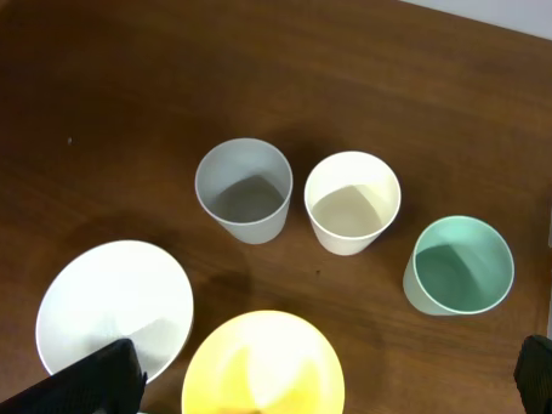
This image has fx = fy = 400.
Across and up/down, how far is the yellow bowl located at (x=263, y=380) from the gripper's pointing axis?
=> Aligning the claw with the yellow bowl located at (x=263, y=380) in the end effector's frame takes 2.3 inches to the left and 7.8 inches down.
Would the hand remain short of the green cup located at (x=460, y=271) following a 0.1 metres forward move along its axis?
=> Yes
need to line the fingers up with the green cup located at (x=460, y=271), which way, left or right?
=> Hmm, right.
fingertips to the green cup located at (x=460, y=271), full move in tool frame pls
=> The fingertips will meet the green cup located at (x=460, y=271) after a gripper-frame move of 4.7 inches to the right, 5.3 inches down and 9.5 inches forward.
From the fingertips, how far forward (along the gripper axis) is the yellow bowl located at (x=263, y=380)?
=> Estimated 6.7 inches.
